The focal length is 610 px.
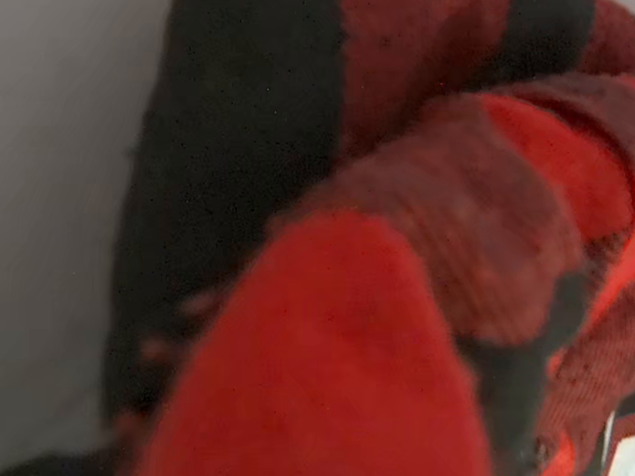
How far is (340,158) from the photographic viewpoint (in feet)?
0.222

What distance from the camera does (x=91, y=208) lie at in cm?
7.6

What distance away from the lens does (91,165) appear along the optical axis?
7.2 cm

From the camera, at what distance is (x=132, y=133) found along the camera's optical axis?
0.073 meters

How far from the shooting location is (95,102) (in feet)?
0.222

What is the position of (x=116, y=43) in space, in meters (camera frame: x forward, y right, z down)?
(0.065, -0.022, -0.020)

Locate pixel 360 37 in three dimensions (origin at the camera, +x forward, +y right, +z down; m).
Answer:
(0.064, 0.005, -0.020)

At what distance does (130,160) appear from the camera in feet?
0.247

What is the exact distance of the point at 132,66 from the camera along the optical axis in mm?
68

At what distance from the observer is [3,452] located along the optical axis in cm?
9.0

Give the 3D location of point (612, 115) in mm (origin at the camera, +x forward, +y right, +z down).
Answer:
(74, 37, -14)

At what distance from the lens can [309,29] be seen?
61 millimetres
